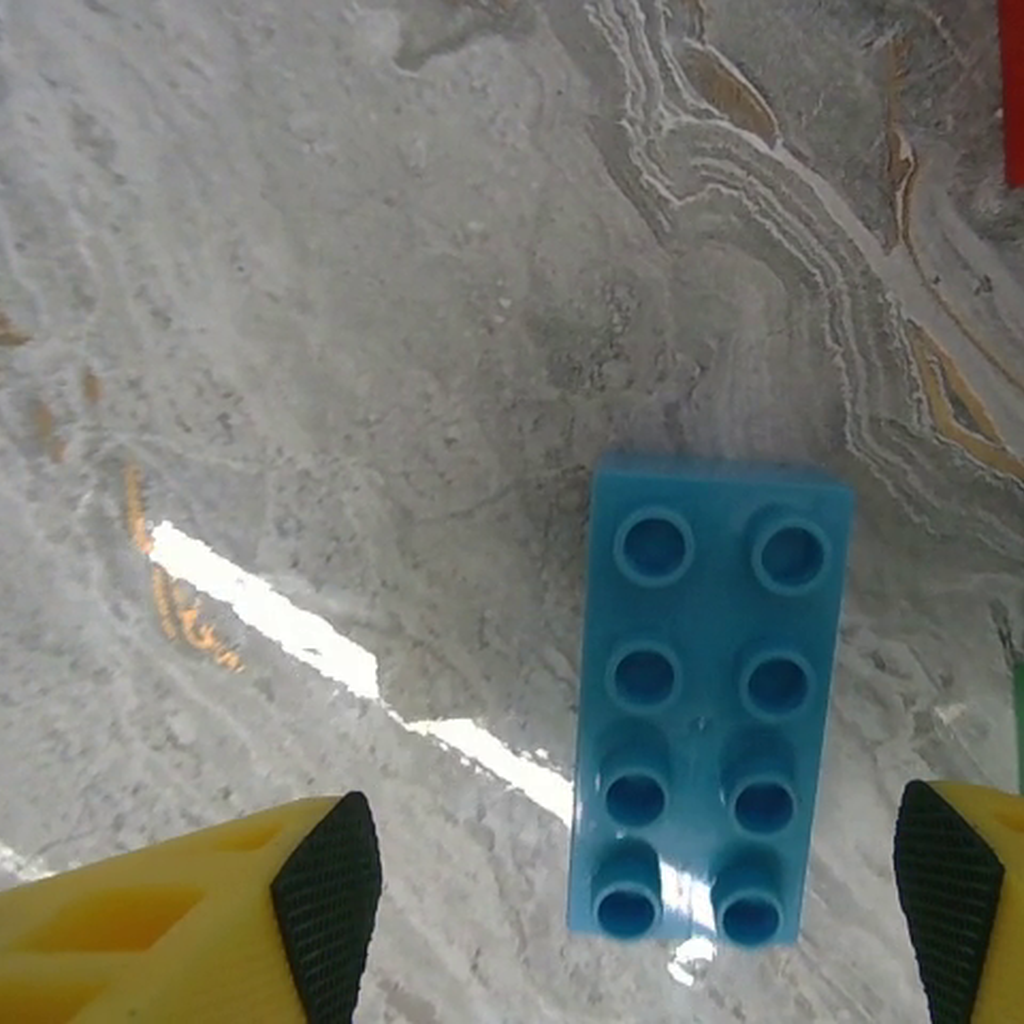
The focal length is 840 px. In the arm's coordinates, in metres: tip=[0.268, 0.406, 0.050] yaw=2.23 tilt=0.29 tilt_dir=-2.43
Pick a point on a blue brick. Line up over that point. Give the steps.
Blue brick: at (715, 555)
Spot straight below the gripper: (635, 786)
Gap right in the image ≈ 0.010 m
Gap up in the image ≈ 0.028 m
Image right, in the arm's axes = (cos(yaw), sin(yaw)) = (cos(2.23), sin(2.23)) = (-0.612, 0.790)
Image up, in the arm's axes = (-sin(yaw), cos(yaw)) = (-0.790, -0.612)
Move = gap right * image right + gap up * image up = 0.010 * (-0.612, 0.790) + 0.028 * (-0.790, -0.612) = (-0.028, -0.009) m
Target = tip + move = (0.268, 0.406) + (-0.028, -0.009) = (0.240, 0.397) m
Length of the move = sqrt((-0.028)^2 + (-0.009)^2) = 0.029 m
Lined up already (within 0.02 m)? 0.029 >= 0.02, so no
